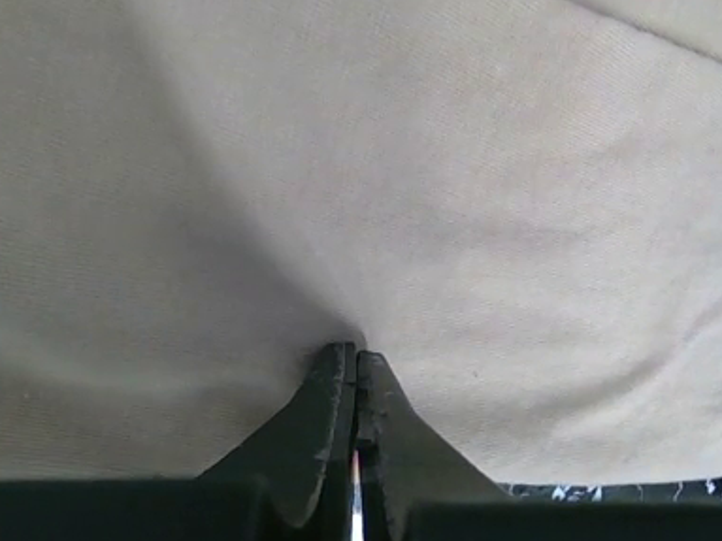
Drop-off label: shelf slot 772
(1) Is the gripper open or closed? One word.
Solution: Closed
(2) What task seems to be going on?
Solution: The robot seems to be grasping and moving or folding a piece of fabric.
(3) I want the one farther from the camera, the spot at (185, 29) or the spot at (257, 319).
Solution: the spot at (257, 319)
(4) distance camera the tan cloth at (328, 100)
Solution: ~13 cm
(5) Under 8 cm from the camera, the spot at (361, 253)? Write 1 for yes and 0 for no.
Solution: 0
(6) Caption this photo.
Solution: A dark gripper pinches a wrinkled, pale beige cloth.
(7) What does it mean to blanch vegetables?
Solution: Boil briefly, then chill in ice water
(8) What distance is the spot at (42, 6) from the camera at?
Solution: ~10 cm
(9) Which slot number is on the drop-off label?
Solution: Slot 772
